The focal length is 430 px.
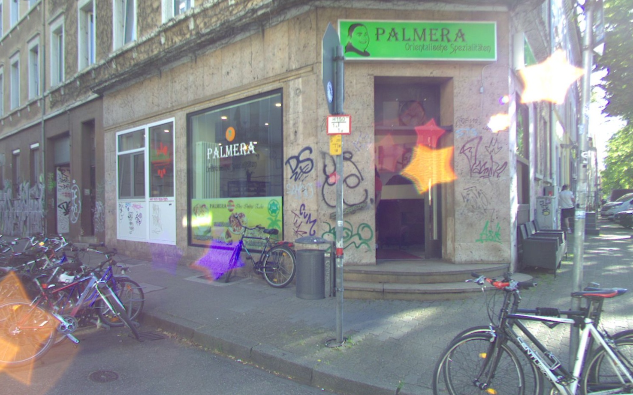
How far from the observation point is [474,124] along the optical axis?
23.0 ft

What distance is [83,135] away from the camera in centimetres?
1275

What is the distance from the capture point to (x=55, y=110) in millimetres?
14007

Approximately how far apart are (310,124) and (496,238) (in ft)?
11.2

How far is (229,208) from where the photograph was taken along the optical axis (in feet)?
26.4

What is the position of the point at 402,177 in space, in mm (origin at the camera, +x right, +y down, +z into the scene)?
(2117, -496, 10962)

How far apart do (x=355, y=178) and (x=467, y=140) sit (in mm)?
1885

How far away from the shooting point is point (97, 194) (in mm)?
11962

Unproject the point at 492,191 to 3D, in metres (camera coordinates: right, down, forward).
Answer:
(2.74, -0.08, 7.04)

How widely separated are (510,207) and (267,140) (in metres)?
7.05

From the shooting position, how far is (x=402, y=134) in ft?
24.1

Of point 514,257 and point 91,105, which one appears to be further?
point 91,105

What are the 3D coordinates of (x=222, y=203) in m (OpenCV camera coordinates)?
(-1.84, 0.11, 8.22)

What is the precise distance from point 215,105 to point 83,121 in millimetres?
6706

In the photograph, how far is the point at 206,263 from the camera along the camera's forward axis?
8422 mm

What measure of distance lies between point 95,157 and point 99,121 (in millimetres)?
1680

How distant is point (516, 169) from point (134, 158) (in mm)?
8393

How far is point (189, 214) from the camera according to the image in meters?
8.77

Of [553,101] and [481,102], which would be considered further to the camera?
[553,101]

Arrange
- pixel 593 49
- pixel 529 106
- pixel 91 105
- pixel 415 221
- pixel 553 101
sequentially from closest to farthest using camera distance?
pixel 593 49 < pixel 529 106 < pixel 415 221 < pixel 91 105 < pixel 553 101

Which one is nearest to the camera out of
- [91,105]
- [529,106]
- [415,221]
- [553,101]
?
[529,106]

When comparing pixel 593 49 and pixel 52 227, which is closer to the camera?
pixel 593 49

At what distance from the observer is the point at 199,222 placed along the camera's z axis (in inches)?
341
